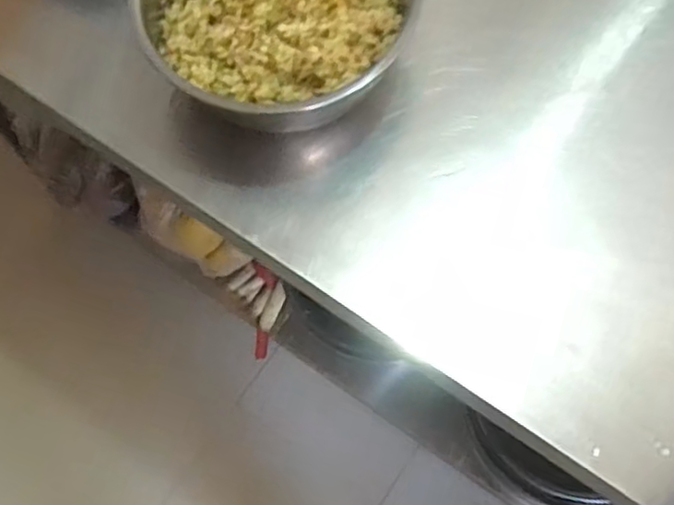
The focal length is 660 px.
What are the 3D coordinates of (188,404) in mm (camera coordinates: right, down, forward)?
(-327, 337, 1427)

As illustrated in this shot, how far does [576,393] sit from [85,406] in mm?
1206

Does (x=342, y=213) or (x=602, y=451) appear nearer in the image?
(x=602, y=451)

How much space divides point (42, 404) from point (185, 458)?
1.287 feet

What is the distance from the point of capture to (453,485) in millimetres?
1278

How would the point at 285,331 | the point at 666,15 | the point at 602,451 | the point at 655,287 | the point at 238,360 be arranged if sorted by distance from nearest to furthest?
the point at 602,451
the point at 655,287
the point at 666,15
the point at 285,331
the point at 238,360

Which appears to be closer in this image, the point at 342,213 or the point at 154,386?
the point at 342,213

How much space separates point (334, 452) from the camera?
1.368m

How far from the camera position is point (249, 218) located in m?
0.691

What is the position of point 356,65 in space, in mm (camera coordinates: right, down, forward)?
(19, -179, 652)

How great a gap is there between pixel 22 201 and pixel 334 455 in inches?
42.04

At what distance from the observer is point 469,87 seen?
110.9 cm

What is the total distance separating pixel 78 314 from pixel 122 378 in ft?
0.612

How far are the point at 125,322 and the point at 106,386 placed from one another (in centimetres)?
15.3

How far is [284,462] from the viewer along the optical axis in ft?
4.528

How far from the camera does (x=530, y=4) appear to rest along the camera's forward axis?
1.039 m

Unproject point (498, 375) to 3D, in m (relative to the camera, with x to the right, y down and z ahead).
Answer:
(0.158, 0.122, 0.636)

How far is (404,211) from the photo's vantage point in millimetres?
711

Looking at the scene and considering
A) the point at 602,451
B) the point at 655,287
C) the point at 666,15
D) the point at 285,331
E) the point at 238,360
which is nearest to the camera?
the point at 602,451

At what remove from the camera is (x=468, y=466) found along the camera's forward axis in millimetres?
1170

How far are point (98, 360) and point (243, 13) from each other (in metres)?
1.069

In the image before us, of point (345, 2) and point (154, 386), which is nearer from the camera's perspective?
point (345, 2)

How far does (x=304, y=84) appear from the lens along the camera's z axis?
660mm
